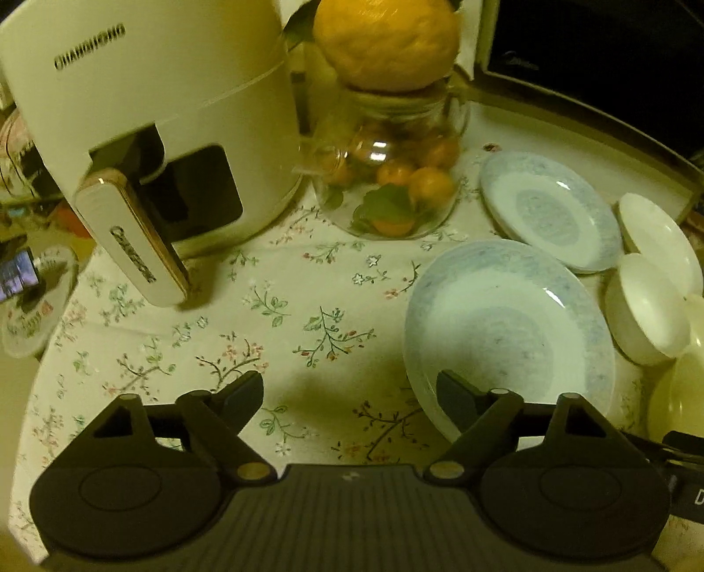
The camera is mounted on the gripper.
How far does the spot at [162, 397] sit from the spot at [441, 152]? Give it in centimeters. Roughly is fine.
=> 31
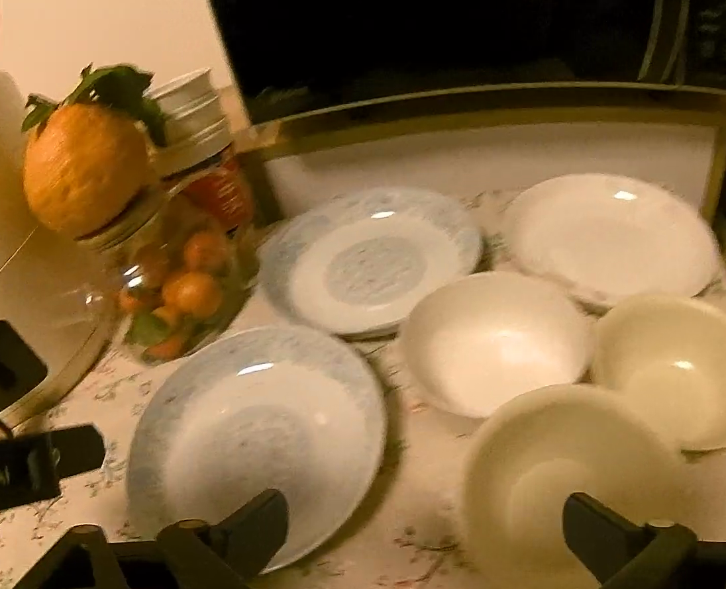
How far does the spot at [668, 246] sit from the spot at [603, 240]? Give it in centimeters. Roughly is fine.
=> 7
